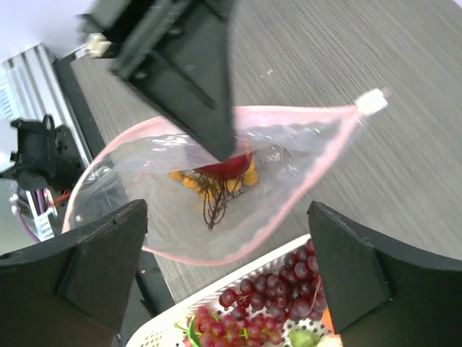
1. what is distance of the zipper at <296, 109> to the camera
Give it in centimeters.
18.0 centimeters
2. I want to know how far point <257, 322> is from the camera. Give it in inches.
15.4 inches
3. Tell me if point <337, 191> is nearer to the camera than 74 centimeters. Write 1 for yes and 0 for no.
1
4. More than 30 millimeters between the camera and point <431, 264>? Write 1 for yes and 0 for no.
1
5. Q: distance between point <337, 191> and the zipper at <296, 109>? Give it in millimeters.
314 millimeters
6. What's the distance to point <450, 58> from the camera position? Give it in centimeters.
49.2 centimeters
